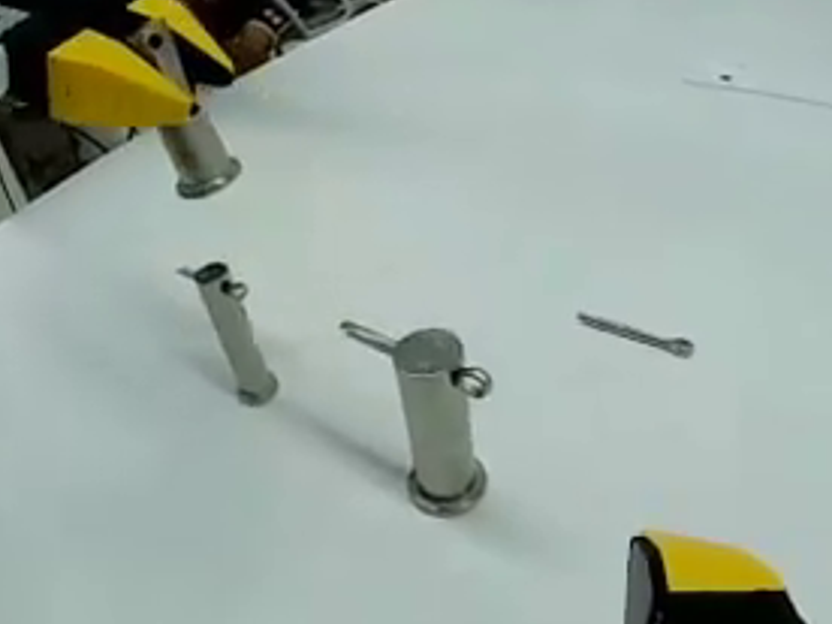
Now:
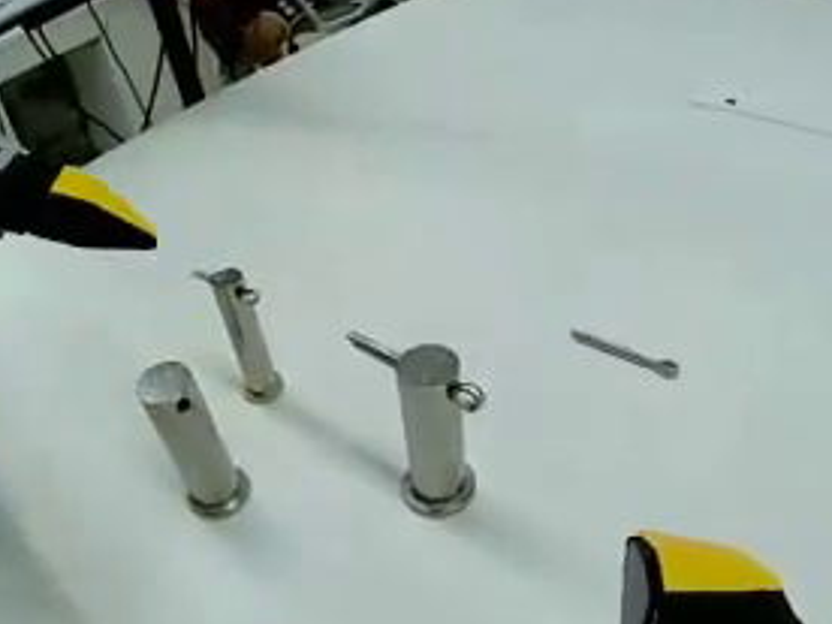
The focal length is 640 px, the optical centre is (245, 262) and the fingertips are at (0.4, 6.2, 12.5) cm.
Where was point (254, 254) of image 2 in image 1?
[240, 249]
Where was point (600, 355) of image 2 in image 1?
[608, 336]
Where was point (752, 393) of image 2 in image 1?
[765, 369]
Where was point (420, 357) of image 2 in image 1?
[419, 342]
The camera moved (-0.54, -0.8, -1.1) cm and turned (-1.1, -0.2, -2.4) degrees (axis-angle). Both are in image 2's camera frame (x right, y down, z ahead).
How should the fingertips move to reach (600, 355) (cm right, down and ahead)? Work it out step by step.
In image 1: (608, 336)
Lens distortion: too large to triangulate
Depth by eye ≈ 24.2 cm
Right of the camera ≈ 15.2 cm
Down from the camera ≈ 4.0 cm
From the fingertips = (right, down, depth) - fingertips = (15.2, 4.0, 24.2) - (0.4, 6.2, 12.5) = (14.8, -2.2, 11.7) cm
Is that point where the fingertips would close? no
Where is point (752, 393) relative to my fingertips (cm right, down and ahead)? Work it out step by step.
In image 1: (765, 369)
Lens distortion: too large to triangulate
Depth by eye ≈ 19.6 cm
Right of the camera ≈ 20.6 cm
Down from the camera ≈ 5.3 cm
From the fingertips = (right, down, depth) - fingertips = (20.6, 5.3, 19.6) - (0.4, 6.2, 12.5) = (20.2, -0.9, 7.1) cm
Is that point where the fingertips would close? no
